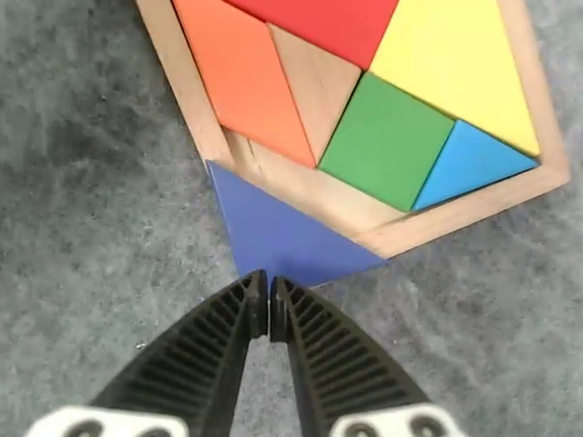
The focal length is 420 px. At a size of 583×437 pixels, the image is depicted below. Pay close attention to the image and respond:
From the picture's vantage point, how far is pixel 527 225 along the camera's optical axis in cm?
15.7

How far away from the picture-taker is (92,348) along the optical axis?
0.150 meters

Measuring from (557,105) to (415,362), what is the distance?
110 mm

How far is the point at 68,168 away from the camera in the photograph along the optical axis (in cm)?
14.3

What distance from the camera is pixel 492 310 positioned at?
0.524 ft

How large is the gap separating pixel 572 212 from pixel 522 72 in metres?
0.057

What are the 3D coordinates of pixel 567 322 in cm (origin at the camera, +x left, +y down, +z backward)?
(-10.9, 4.1, -16.3)

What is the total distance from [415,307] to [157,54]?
127 millimetres

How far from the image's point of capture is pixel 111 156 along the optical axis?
0.144 metres

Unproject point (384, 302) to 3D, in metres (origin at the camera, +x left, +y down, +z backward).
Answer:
(-0.035, 0.032, -0.156)

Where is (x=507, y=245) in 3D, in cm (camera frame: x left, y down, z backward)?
(-8.2, 1.0, -15.7)

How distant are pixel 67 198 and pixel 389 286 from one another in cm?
11.8

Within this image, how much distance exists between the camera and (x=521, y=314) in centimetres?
16.1

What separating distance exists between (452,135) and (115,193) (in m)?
0.117

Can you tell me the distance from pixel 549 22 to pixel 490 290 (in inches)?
3.96

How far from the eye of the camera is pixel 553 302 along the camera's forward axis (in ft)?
0.529

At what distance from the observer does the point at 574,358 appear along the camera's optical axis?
0.541 ft

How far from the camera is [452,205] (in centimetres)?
14.7
